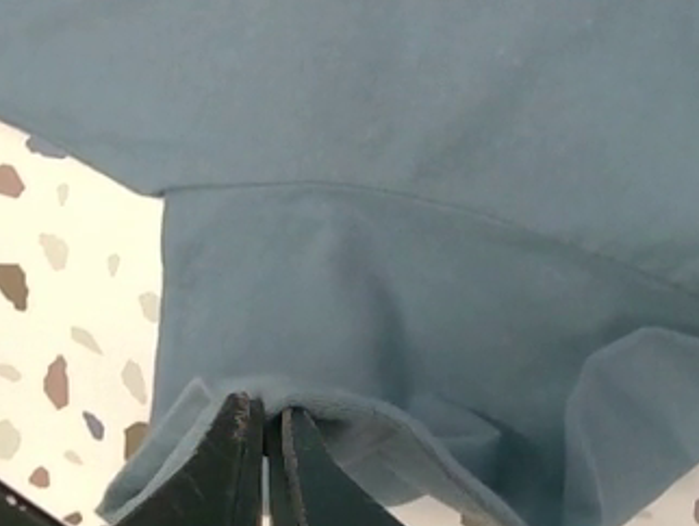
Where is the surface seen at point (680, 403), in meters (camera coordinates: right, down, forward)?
(0.084, 0.036, 0.222)

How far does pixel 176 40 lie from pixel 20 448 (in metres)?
0.17

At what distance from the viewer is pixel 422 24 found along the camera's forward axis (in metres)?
0.24

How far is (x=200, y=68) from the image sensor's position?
0.27m

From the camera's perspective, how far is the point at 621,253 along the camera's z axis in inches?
9.25

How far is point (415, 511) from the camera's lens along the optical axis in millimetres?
266

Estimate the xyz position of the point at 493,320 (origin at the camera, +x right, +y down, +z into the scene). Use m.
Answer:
(0.041, 0.017, 0.249)

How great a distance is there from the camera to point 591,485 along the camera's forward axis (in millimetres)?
230

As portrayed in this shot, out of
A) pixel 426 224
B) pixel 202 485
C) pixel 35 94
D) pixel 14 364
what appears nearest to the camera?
pixel 202 485

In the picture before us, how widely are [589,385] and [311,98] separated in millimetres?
114

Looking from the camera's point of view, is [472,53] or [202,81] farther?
[202,81]

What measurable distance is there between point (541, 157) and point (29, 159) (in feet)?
0.58

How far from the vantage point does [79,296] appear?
0.982ft

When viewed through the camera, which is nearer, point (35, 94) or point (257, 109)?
point (257, 109)

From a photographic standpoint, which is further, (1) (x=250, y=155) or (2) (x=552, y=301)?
(1) (x=250, y=155)

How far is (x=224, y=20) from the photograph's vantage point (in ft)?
0.86

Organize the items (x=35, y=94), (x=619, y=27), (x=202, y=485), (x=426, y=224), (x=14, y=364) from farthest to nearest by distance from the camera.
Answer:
(x=14, y=364) → (x=35, y=94) → (x=426, y=224) → (x=619, y=27) → (x=202, y=485)

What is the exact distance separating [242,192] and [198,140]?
22 mm

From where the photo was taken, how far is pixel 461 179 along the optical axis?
0.25m

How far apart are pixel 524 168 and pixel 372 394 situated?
8.1 centimetres

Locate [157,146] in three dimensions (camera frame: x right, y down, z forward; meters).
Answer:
(-0.063, -0.038, 0.278)

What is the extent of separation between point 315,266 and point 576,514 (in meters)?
0.10

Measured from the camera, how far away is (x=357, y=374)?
0.26 metres
